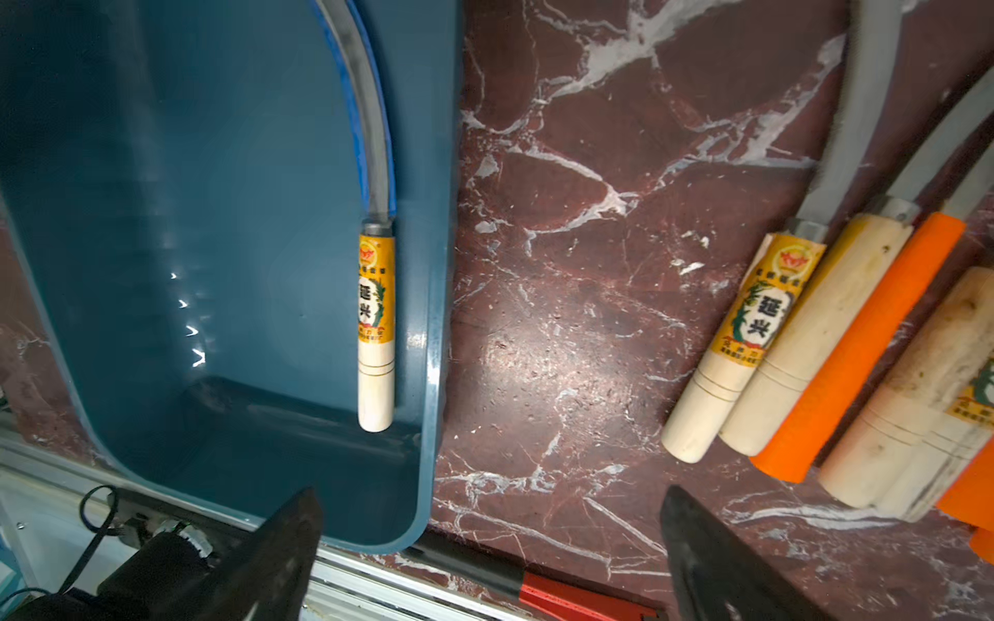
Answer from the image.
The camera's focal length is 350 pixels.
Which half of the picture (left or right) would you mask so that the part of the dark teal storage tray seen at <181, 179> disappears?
left

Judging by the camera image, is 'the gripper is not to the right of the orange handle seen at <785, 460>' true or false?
true

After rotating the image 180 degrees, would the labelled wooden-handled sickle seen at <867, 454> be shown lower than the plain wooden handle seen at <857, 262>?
no

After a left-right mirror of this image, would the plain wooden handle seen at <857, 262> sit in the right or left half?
left

